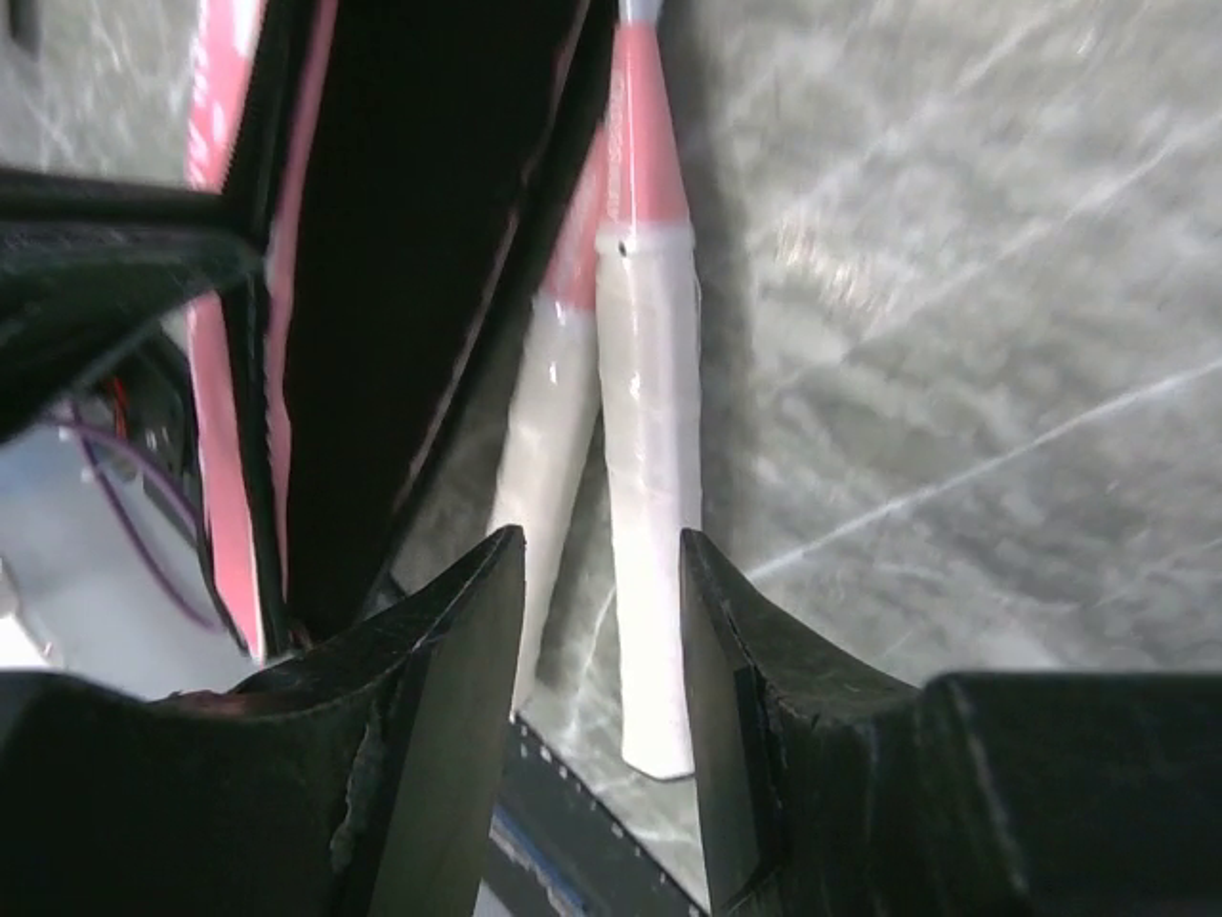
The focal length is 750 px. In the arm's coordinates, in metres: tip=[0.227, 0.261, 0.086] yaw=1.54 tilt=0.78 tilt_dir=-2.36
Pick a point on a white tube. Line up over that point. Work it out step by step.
White tube: pixel (646, 268)
Going straight down, the gripper lands at: (766, 443)
Error right in the picture: about -0.023 m
Error up in the picture: about 0.047 m
Picture right, in the arm's axes = (cos(yaw), sin(yaw)) = (cos(1.54), sin(1.54)) = (0.031, 1.000)
Picture up, in the arm's axes = (-sin(yaw), cos(yaw)) = (-1.000, 0.031)
Move = error right * picture right + error up * picture up = -0.023 * (0.031, 1.000) + 0.047 * (-1.000, 0.031) = (-0.048, -0.022) m
Target = tip + move = (0.227, 0.261) + (-0.048, -0.022) = (0.179, 0.239) m
Distance to move = sqrt((-0.048)^2 + (-0.022)^2) = 0.053 m
Lined up before the move (within 0.02 m)? 0.053 >= 0.02, so no
